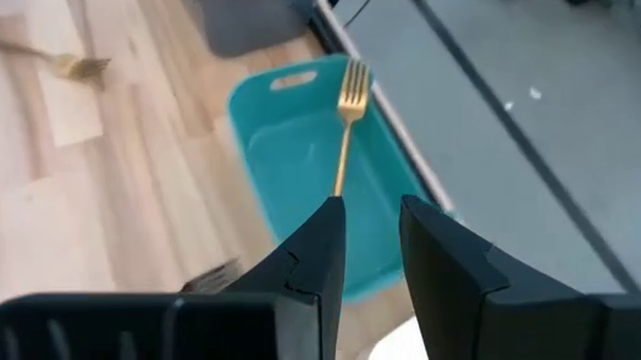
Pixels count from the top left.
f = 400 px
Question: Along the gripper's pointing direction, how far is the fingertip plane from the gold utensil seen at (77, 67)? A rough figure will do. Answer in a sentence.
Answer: The forward distance from the fingertips along the gripper's pointing direction to the gold utensil seen at (77, 67) is 31 cm.

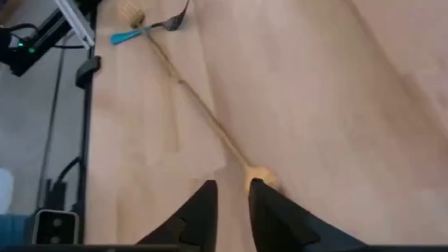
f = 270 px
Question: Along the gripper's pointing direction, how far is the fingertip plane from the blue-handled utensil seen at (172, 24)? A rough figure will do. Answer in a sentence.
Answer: The forward distance from the fingertips along the gripper's pointing direction to the blue-handled utensil seen at (172, 24) is 27 cm.

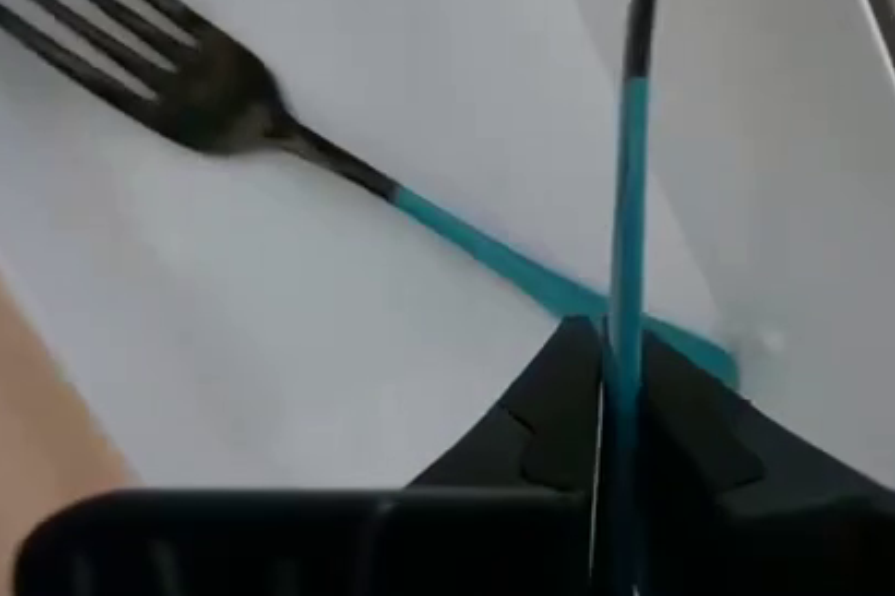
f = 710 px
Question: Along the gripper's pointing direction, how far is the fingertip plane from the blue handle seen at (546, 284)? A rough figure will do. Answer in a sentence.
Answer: The forward distance from the fingertips along the gripper's pointing direction to the blue handle seen at (546, 284) is 7 cm.

